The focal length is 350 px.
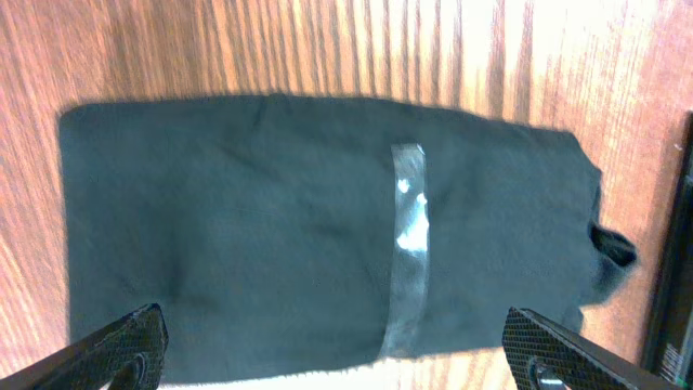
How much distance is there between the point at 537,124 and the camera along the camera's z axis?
0.172m

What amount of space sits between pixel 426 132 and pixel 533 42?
0.213ft

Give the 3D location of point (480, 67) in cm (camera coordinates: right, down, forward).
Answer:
(6.3, -5.8, 16.2)

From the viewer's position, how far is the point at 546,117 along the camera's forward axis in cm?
17.1

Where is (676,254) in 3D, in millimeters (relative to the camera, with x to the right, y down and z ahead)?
(186, 34, 194)

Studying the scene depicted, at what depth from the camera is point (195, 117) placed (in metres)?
0.146

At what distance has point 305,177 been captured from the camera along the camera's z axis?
14.9 centimetres

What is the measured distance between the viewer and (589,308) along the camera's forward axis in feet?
0.677

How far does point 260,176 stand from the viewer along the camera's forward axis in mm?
147

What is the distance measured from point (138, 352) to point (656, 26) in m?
0.238

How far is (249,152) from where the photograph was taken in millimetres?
146

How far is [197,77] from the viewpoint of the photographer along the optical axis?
0.156m

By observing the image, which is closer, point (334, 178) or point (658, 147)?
point (334, 178)

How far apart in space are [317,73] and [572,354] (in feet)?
0.448

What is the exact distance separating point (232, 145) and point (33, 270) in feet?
0.431

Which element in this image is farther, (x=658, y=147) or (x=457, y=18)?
(x=658, y=147)

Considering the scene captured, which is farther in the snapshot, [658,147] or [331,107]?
[658,147]
